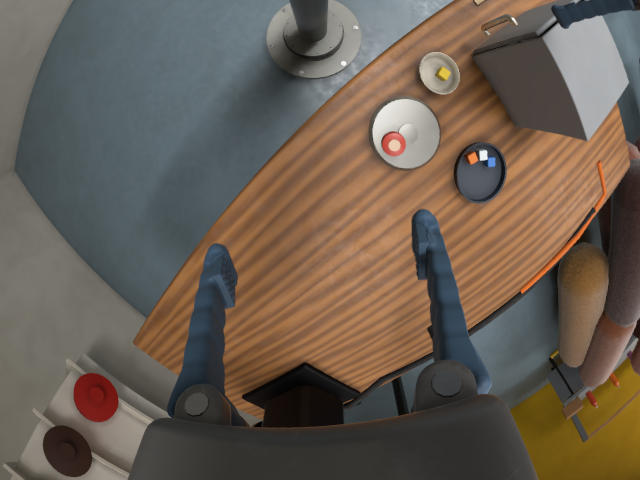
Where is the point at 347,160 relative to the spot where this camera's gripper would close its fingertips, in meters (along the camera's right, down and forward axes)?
(0.069, -0.204, 0.456)

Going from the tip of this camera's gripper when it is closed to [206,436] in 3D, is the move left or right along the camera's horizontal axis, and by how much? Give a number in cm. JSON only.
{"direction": "left", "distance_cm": 2.8}

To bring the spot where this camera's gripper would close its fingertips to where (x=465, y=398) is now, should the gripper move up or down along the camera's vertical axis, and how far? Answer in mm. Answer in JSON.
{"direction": "down", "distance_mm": 35}

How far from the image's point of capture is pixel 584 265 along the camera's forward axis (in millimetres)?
1191

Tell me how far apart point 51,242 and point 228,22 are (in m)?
2.602

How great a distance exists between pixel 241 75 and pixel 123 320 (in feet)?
7.779

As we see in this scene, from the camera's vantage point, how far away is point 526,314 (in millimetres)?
2133

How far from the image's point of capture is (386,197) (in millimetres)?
673

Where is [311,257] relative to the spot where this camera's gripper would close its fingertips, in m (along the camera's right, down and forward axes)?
(-0.025, 0.047, 0.580)

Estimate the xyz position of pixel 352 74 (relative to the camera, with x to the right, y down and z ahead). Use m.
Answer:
(0.188, -0.957, 1.294)

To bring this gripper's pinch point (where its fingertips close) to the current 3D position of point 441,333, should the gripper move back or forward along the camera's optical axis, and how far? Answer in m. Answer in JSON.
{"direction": "back", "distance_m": 0.095}

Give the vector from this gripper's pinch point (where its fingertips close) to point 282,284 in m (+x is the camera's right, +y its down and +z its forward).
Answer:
(-0.117, 0.135, 0.625)

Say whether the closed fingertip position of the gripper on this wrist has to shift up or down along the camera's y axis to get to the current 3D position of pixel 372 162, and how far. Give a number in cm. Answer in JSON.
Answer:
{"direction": "up", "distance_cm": 20.1}

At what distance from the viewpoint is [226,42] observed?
1.190 meters

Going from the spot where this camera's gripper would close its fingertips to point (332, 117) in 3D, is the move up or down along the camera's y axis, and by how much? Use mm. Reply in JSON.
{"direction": "up", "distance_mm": 301}

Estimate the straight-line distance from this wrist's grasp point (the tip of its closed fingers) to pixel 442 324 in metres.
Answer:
0.106

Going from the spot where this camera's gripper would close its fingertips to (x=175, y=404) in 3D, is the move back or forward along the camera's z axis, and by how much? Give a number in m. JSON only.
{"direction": "back", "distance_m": 0.109}

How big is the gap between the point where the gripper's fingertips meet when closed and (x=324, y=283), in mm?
634

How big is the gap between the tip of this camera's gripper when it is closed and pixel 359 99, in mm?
526

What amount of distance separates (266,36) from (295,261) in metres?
1.348
